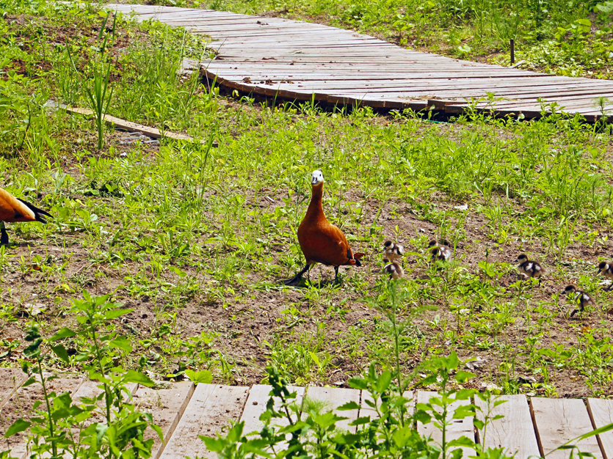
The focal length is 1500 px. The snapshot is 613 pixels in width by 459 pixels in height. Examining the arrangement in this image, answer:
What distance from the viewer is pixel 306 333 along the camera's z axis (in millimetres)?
7883

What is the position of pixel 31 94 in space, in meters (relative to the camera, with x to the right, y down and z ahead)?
(-2.86, -1.41, 15.53)

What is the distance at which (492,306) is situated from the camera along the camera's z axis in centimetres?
865

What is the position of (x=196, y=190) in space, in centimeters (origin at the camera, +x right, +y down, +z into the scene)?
(-86, -31, 1164)

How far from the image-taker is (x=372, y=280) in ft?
30.7

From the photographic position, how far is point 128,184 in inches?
465

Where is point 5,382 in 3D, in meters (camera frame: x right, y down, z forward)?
(-1.31, 0.66, 6.49)

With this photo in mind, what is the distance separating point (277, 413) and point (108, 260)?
5573 mm

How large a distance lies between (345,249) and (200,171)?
3430mm

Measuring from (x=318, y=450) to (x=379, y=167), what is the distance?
350 inches

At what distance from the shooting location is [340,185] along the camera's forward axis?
1183 cm

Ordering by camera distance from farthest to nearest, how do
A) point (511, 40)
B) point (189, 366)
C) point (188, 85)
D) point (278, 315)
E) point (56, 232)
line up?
1. point (511, 40)
2. point (188, 85)
3. point (56, 232)
4. point (278, 315)
5. point (189, 366)

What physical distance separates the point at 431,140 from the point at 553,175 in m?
1.79

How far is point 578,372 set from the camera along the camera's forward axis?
7300 mm

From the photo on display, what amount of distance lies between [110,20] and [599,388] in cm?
1604

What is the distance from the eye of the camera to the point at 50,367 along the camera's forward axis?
23.3 ft

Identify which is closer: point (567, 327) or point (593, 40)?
point (567, 327)

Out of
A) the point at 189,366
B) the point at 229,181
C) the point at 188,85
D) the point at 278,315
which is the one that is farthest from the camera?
the point at 188,85

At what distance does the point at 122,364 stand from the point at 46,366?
1.22 ft

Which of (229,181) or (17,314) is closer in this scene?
(17,314)

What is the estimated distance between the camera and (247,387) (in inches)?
255

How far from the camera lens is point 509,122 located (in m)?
15.3

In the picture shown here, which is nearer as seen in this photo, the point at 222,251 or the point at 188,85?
the point at 222,251
